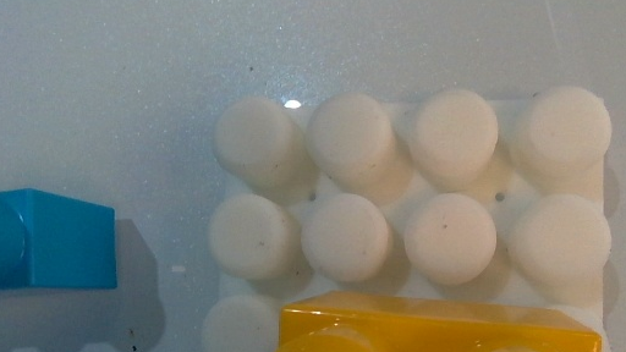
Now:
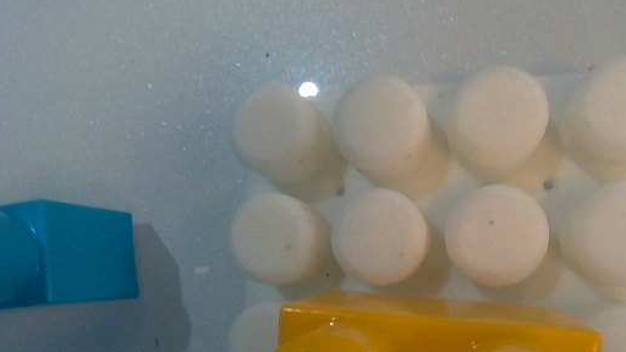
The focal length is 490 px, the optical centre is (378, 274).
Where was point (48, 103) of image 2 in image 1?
[38, 102]
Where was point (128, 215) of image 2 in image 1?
[111, 210]
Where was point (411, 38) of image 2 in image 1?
[383, 61]
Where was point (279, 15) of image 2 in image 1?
[263, 33]
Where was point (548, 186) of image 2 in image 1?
[500, 197]
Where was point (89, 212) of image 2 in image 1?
[75, 204]
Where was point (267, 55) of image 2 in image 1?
[251, 69]
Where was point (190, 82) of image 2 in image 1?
[177, 90]
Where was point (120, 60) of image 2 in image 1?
[111, 66]
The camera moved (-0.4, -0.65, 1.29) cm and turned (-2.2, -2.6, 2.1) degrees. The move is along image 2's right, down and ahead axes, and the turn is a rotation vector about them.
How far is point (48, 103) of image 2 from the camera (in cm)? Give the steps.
Match in image 1: (38, 102)
Lens distortion: small
Corrected for the turn = (38, 102) rotated by (2.2, 2.6, -2.1) degrees = (59, 98)
Shift in x = 59 - 48 = 11 px
Pixels from centre = 59 - 378 = -319 px
Depth = (focal length * move right - pixels from centre * move ahead) / shift = (490 * (-0.4) - (-319) * 1.29) / 11 = (-196 - (-411.51)) / 11 = 215.51 / 11 = 19.6 cm
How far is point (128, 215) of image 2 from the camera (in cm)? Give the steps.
Match in image 1: (111, 210)
Lens distortion: small
Corrected for the turn = (111, 210) rotated by (2.2, 2.6, -2.1) degrees = (135, 202)
Shift in y = 202 - 215 = -13 px
Pixels from centre = 202 - 274 = -72 px
Depth = (focal length * move down - pixels from centre * move ahead) / shift = (490 * (-0.65) - (-72) * 1.29) / (-13) = (-318.5 - (-92.88)) / (-13) = -225.62 / (-13) = 17.4 cm
